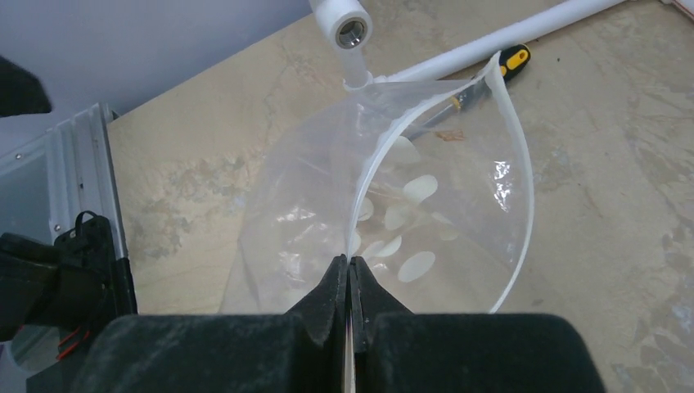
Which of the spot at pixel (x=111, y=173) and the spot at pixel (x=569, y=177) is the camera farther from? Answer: The spot at pixel (x=111, y=173)
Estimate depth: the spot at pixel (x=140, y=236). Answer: Approximately 42.8 cm
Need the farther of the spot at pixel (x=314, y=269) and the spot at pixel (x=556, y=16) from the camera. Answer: The spot at pixel (x=556, y=16)
